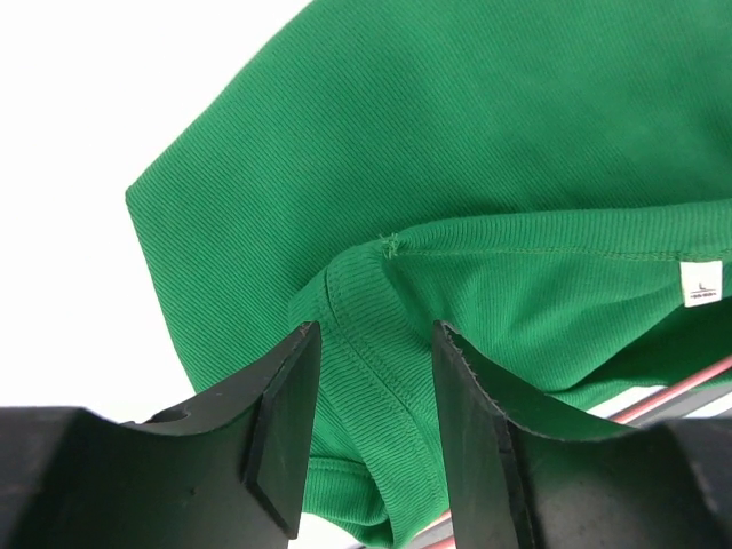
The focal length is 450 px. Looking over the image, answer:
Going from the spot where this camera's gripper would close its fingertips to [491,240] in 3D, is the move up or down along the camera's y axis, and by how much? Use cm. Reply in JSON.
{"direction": "up", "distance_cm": 3.1}

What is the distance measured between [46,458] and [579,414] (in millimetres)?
75

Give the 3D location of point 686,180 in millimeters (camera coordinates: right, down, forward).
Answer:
(120, -36, 169)

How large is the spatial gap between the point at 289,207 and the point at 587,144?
0.110 m

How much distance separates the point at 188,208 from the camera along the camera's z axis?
161 millimetres

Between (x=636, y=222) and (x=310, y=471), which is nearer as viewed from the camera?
(x=636, y=222)

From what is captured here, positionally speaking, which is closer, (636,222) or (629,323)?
(636,222)

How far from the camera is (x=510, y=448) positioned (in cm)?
6.2

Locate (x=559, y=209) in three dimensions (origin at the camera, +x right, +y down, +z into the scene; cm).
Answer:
(7.1, -2.5, 16.7)

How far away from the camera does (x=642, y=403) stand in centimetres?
23.1

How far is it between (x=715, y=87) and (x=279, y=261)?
0.172m

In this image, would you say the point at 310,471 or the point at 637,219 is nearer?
the point at 637,219

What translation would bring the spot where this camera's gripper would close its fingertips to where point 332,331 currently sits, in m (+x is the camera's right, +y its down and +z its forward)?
(-0.014, -0.001, 0.000)

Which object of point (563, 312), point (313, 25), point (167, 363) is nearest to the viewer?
point (313, 25)

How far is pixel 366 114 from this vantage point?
15.3cm

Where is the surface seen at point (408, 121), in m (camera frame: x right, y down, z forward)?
(0.013, -0.053, 0.154)

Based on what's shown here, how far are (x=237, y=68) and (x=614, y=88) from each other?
0.138 metres

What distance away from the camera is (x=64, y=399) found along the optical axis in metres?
0.192

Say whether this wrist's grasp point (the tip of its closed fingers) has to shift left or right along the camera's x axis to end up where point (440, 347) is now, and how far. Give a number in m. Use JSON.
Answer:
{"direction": "right", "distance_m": 0.019}

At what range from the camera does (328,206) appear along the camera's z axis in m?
0.161

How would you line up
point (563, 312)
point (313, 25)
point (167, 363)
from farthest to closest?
point (167, 363), point (563, 312), point (313, 25)

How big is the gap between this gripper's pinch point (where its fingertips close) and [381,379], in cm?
1.6

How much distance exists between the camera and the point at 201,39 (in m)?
0.163

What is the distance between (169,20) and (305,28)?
53mm

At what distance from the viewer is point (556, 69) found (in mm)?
154

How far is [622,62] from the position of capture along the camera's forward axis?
155 mm

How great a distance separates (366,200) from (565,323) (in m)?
0.093
